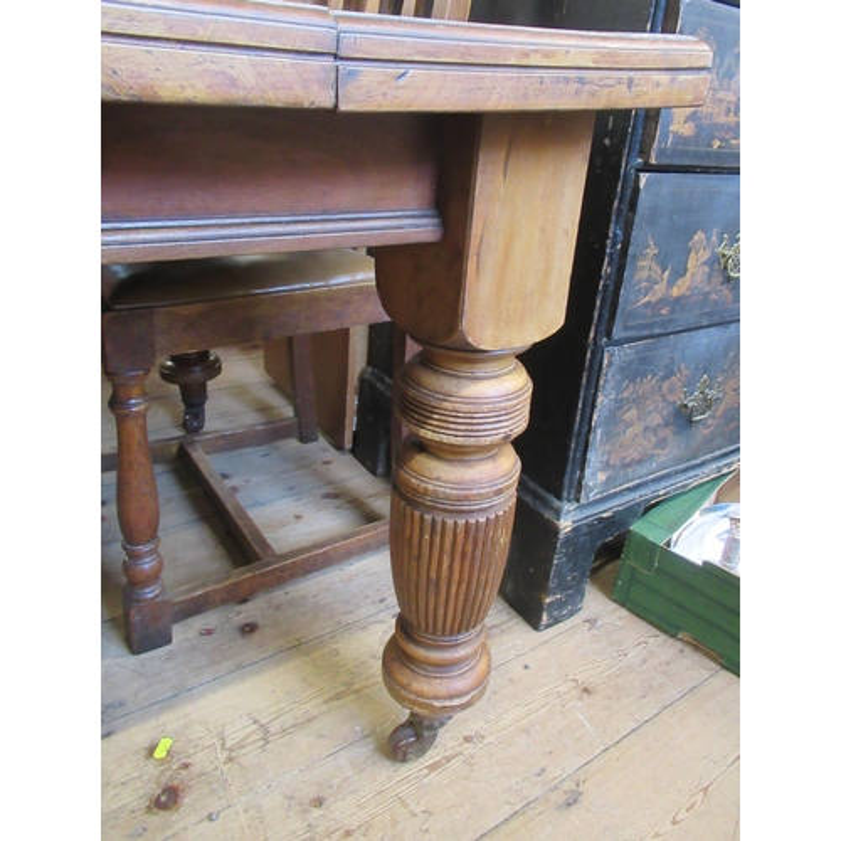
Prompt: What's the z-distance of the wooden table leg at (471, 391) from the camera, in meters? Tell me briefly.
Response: I'd say 1.0 m.

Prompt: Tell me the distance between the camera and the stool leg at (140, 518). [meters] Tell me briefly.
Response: The depth is 1.3 m.

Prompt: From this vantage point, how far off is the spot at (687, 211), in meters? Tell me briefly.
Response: Roughly 1.3 m from the viewpoint.

